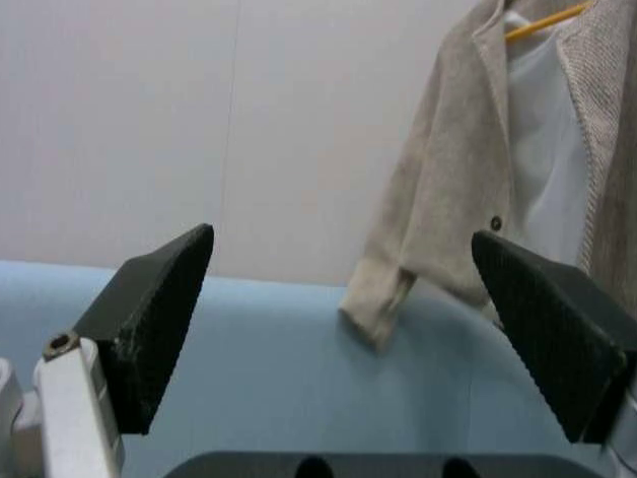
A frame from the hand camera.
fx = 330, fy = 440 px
(1) What's the depth to the wall at (115, 117)?
A. 681 millimetres B. 1082 millimetres C. 428 millimetres D. 1720 millimetres
Solution: A
(2) What's the z-distance of the spot at pixel (236, 427) from the camera?
A. 1320 millimetres B. 637 millimetres
Solution: B
(3) What's the depth of the spot at pixel (320, 23) in this frame?
A. 471 millimetres B. 273 millimetres C. 812 millimetres D. 158 millimetres
Solution: C
(4) Can you see whether the spot at pixel (244, 54) or the spot at pixel (434, 20) is farther from the camera?
A. the spot at pixel (244, 54) B. the spot at pixel (434, 20)
Solution: B
(5) depth from camera for the spot at pixel (336, 97)
A. 339 millimetres B. 841 millimetres C. 216 millimetres D. 534 millimetres
Solution: B
(6) Could you estimate how far the spot at pixel (170, 196) is from the camera?
A. 411 millimetres B. 232 millimetres C. 728 millimetres D. 1289 millimetres
Solution: C
